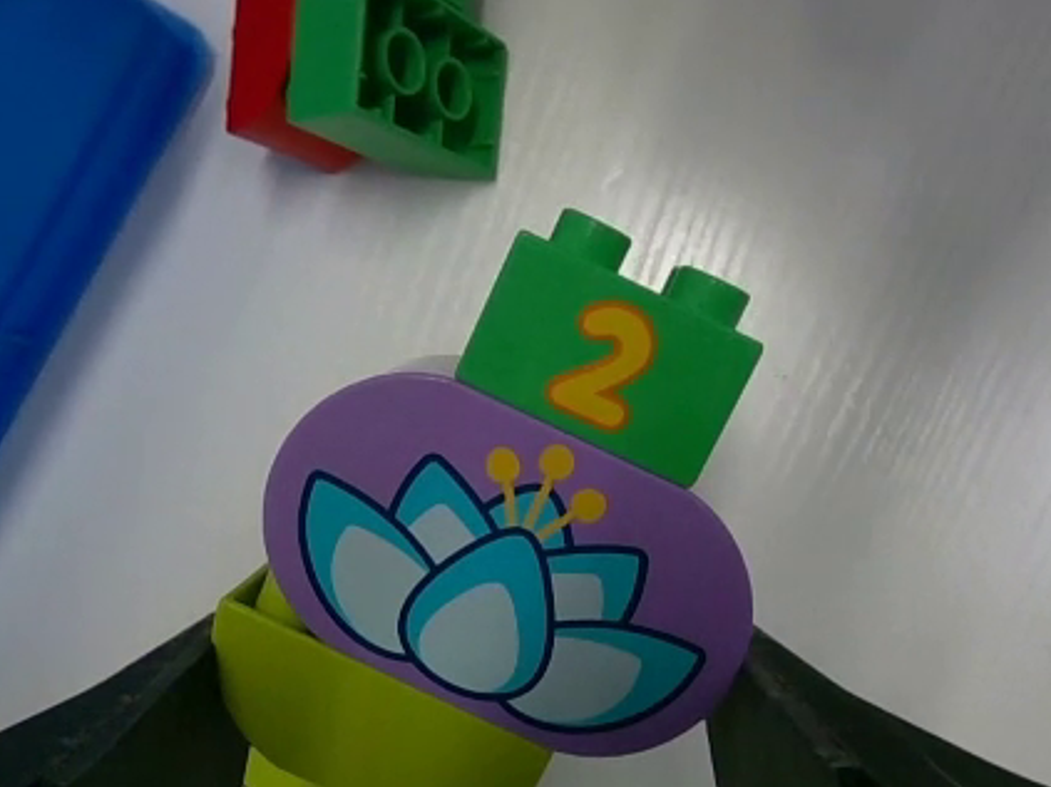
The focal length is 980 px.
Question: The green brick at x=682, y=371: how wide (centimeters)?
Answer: 1.8 centimeters wide.

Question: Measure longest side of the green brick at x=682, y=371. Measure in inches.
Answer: Roughly 1.2 inches at its longest.

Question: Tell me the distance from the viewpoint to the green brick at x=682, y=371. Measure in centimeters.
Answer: 11.3 centimeters, roughly.

